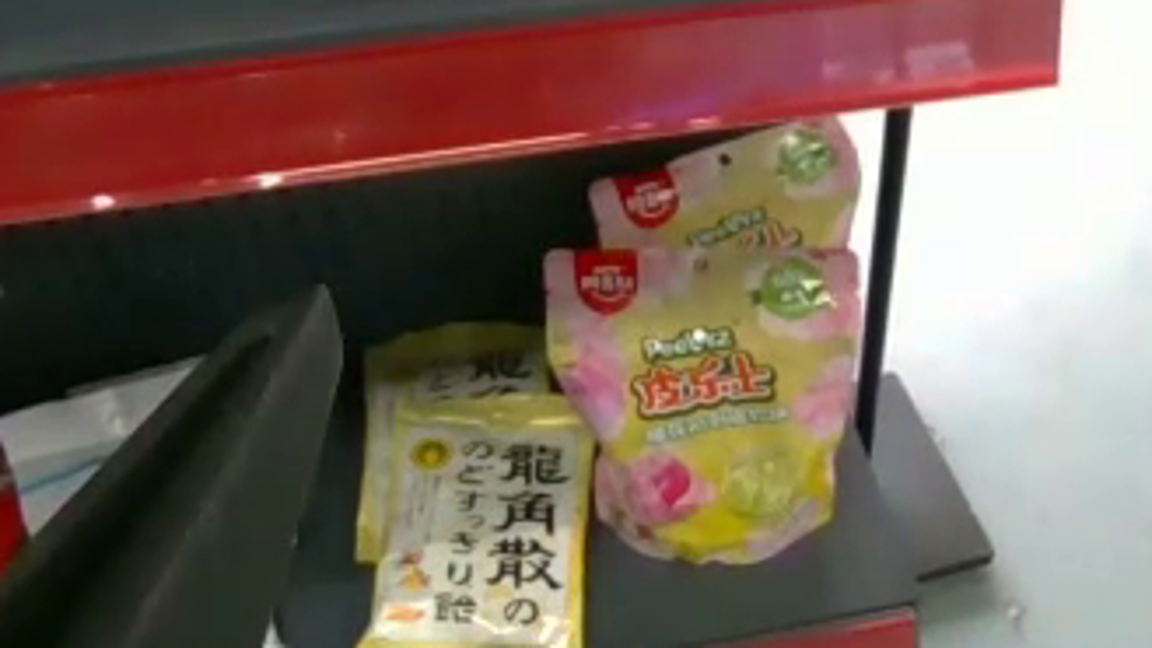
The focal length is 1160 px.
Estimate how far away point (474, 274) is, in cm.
84.5
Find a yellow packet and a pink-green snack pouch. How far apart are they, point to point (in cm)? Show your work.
Yellow packet: pixel (484, 565), depth ≈ 70.6 cm
Pink-green snack pouch: pixel (702, 338), depth ≈ 64.5 cm
Offset across the image ≈ 19.0 cm
Depth offset = 70.6 − 64.5 = 6.1 cm
Distance = √(offset across the image² + depth offset²) = √(19.0² + 6.1²) = 20.0 cm
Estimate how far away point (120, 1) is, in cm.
37.6
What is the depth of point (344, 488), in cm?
77.3
